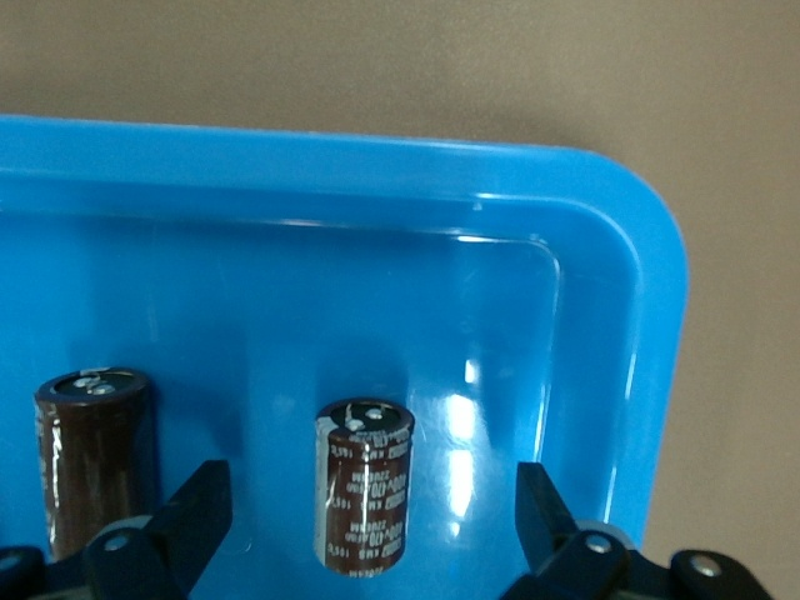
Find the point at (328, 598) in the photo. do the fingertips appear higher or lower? higher
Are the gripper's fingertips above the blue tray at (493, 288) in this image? no
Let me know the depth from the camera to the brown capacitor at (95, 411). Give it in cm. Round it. 14 cm
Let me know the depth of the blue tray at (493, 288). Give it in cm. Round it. 16 cm
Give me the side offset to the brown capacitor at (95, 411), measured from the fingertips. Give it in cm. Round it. left by 8 cm
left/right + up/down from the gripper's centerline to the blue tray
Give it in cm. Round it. right by 4 cm, up by 7 cm
